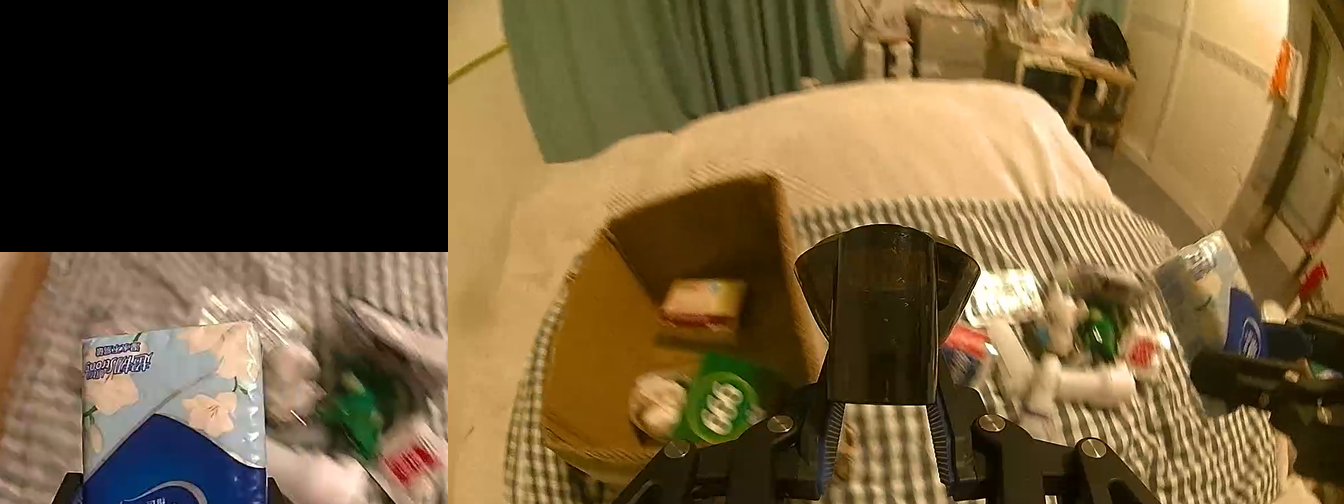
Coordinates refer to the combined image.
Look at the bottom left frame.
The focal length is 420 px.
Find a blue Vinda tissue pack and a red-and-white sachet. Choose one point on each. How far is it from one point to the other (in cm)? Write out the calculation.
Blue Vinda tissue pack: pixel (175, 458), depth ≈ 10.3 cm
Red-and-white sachet: pixel (417, 461), depth ≈ 28.2 cm
Gap in the image plane ≈ 19.7 cm
Depth gap = 28.2 − 10.3 = 17.9 cm
Total distance = √(gap in the image plane² + depth gap²) = √(19.7² + 17.9²) = 26.6 cm
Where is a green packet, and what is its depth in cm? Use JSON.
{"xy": [355, 411], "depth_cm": 31.8}
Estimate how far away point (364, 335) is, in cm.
34.1
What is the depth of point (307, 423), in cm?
32.6
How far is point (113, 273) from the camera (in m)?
0.46
